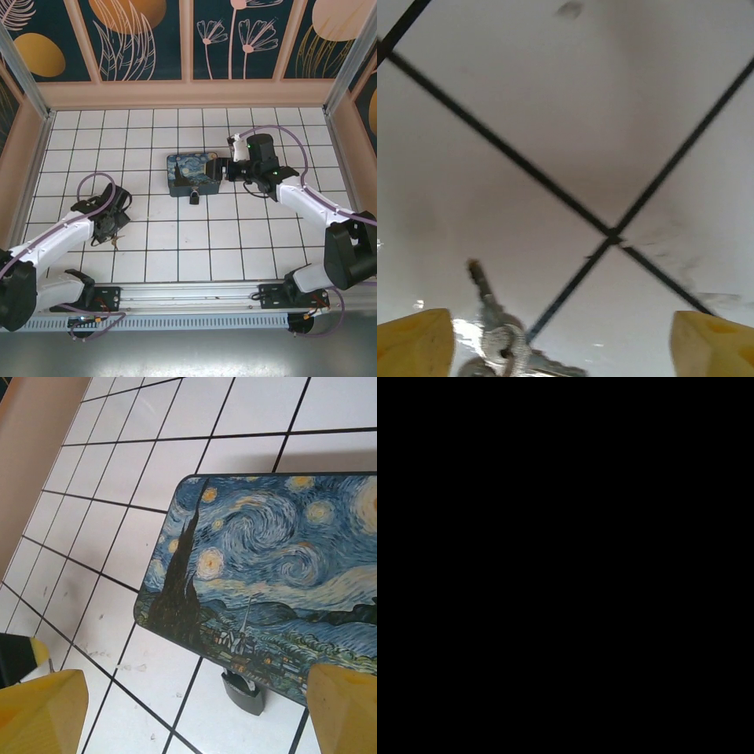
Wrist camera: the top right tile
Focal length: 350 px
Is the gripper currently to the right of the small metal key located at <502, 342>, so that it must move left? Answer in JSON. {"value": true}
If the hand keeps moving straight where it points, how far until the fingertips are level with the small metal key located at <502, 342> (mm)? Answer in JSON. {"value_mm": 21}
